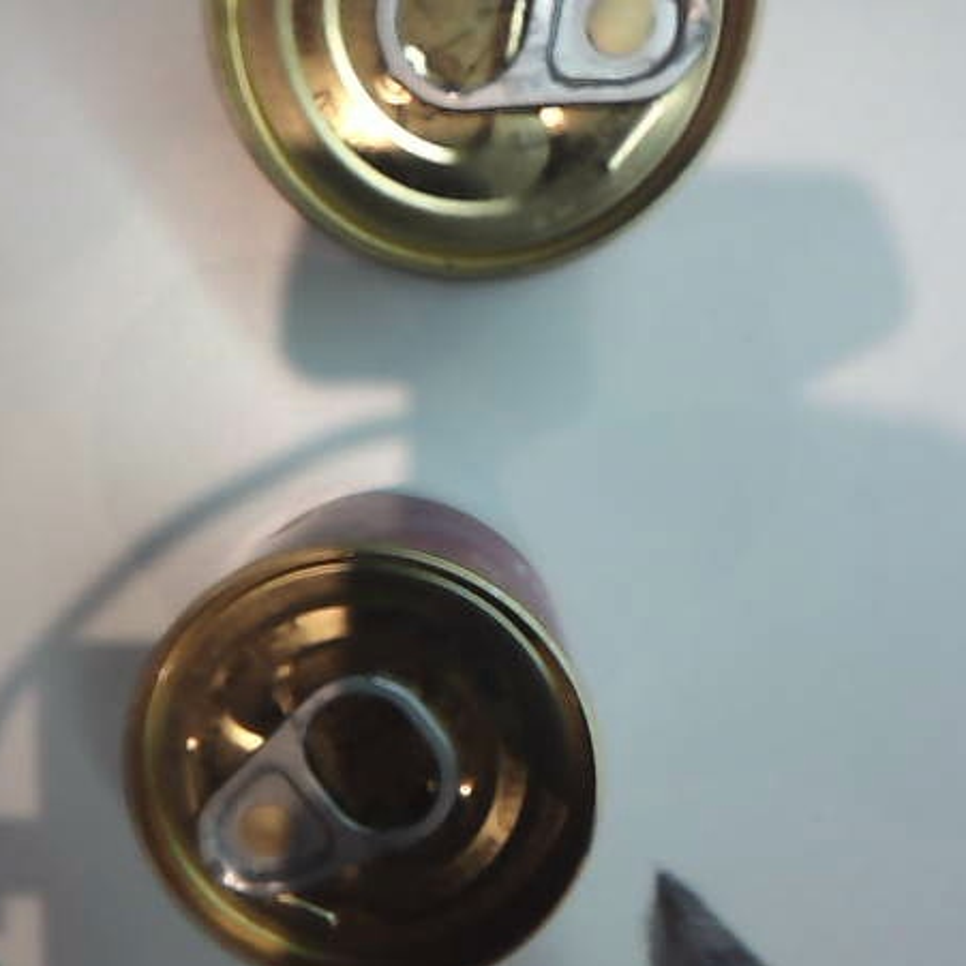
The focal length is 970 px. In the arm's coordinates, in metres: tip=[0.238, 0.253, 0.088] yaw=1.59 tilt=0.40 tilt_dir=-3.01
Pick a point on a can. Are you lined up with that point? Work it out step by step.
Can: pixel (360, 770)
Where the gripper would land: (334, 816)
Offset right in the picture ≈ 0.002 m
Offset up in the picture ≈ 0.005 m
Picture right, in the arm's axes = (cos(yaw), sin(yaw)) = (cos(1.59), sin(1.59)) = (-0.019, 1.000)
Picture up, in the arm's axes = (-sin(yaw), cos(yaw)) = (-1.000, -0.019)
Move = offset right × picture right + offset up × picture up = 0.002 × (-0.019, 1.000) + 0.005 × (-1.000, -0.019) = (-0.005, 0.002) m
New position = tip + move = (0.238, 0.253) + (-0.005, 0.002) = (0.233, 0.255) m
Distance to move = √((-0.005)² + 0.002²) = 0.005 m
Lined up (within 0.02 m)? 0.005 < 0.02, so yes
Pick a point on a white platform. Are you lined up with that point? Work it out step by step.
White platform: pixel (37, 354)
Where the gripper would land: (334, 816)
Offset right in the picture ≈ -0.050 m
Offset up in the picture ≈ 0.052 m
Picture right, in the arm's axes = (cos(yaw), sin(yaw)) = (cos(1.59), sin(1.59)) = (-0.019, 1.000)
Picture up, in the arm's axes = (-sin(yaw), cos(yaw)) = (-1.000, -0.019)
Move = offset right × picture right + offset up × picture up = -0.050 × (-0.019, 1.000) + 0.052 × (-1.000, -0.019) = (-0.051, -0.051) m
New position = tip + move = (0.238, 0.253) + (-0.051, -0.051) = (0.187, 0.202) m
Distance to move = √((-0.051)² + (-0.051)²) = 0.072 m
Lined up (within 0.02 m)? 0.072 ≥ 0.02, so no
